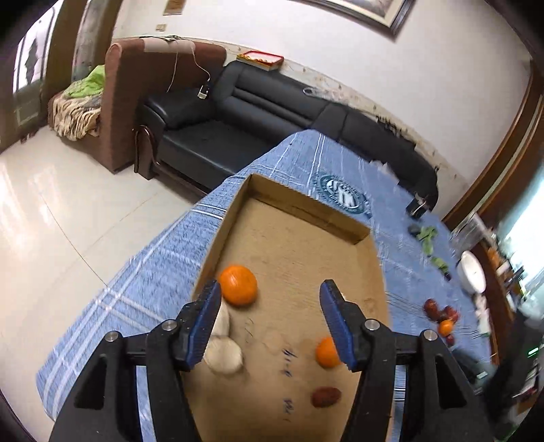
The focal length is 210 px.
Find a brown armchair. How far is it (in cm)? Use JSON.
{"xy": [143, 85], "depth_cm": 84.9}
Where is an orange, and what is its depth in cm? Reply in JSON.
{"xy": [238, 284], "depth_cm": 16.7}
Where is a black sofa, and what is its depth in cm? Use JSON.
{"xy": [272, 112], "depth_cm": 123.4}
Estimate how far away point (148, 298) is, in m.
0.151
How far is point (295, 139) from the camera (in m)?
0.527
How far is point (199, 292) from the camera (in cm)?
15.3
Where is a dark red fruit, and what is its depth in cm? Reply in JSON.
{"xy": [326, 397], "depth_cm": 13.4}
